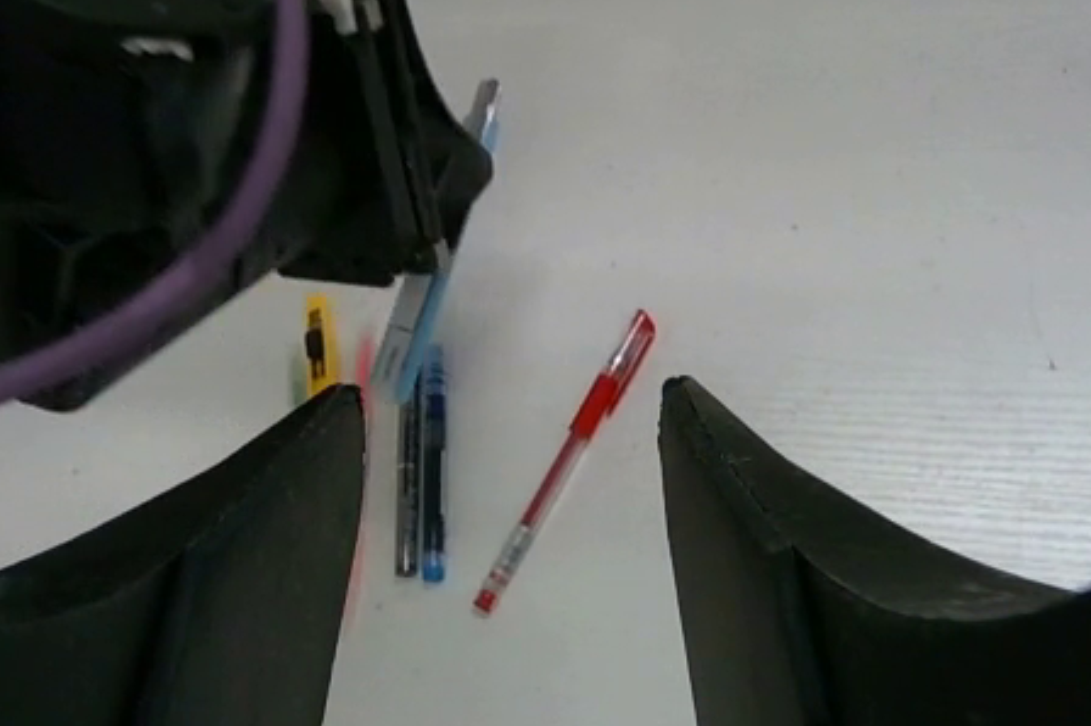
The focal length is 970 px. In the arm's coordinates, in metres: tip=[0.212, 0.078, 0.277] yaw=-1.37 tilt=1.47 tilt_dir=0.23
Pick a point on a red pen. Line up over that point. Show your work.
Red pen: at (602, 400)
Spot straight below the gripper: (725, 702)
Offset right in the picture ≈ -0.041 m
Offset up in the picture ≈ 0.127 m
Picture right, in the arm's axes = (cos(yaw), sin(yaw)) = (cos(-1.37), sin(-1.37)) = (0.199, -0.980)
Picture up, in the arm's axes = (-sin(yaw), cos(yaw)) = (0.980, 0.199)
Move = offset right · picture right + offset up · picture up = -0.041 · (0.199, -0.980) + 0.127 · (0.980, 0.199) = (0.116, 0.065) m
Goal = tip + move = (0.212, 0.078) + (0.116, 0.065) = (0.328, 0.143) m
Length of the move = √(0.116² + 0.065²) = 0.133 m
Lined up before moving (within 0.02 m)? 0.133 ≥ 0.02, so no
